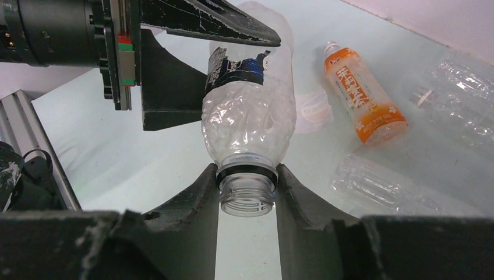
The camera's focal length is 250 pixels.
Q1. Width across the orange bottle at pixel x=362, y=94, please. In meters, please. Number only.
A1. 0.059

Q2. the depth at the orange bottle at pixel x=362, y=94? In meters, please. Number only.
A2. 0.379

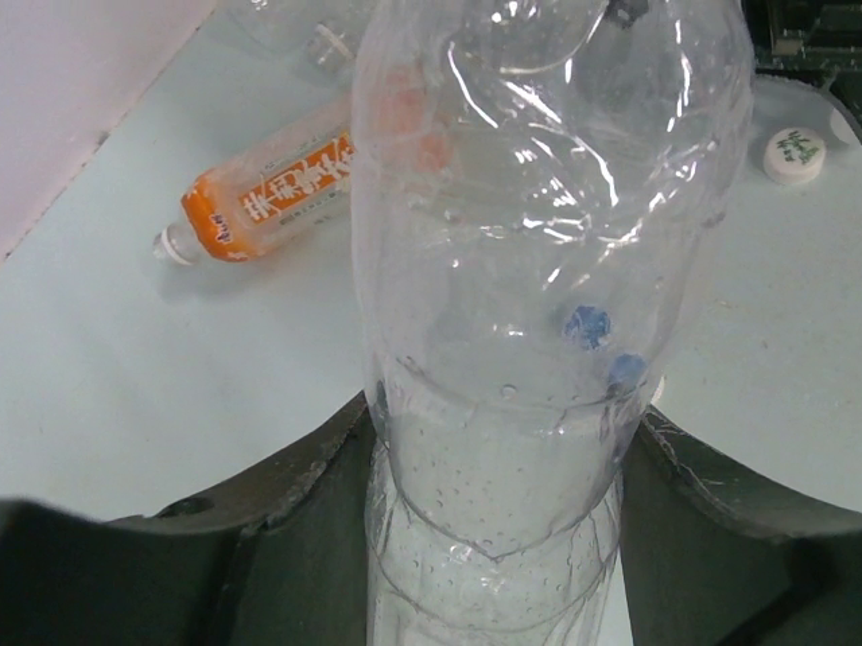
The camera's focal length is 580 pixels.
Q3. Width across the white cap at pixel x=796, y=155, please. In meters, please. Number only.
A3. 0.031

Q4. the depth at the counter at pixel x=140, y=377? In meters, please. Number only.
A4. 0.427

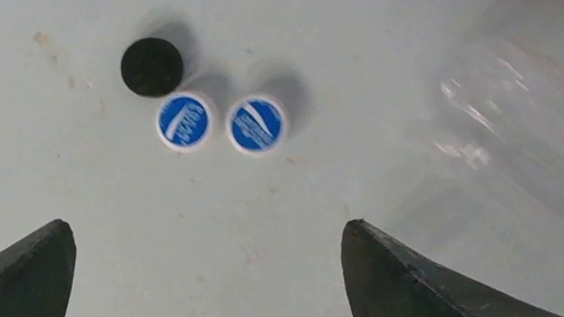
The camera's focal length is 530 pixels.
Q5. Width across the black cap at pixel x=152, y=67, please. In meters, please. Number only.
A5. 0.030

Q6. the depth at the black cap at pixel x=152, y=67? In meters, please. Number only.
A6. 0.261

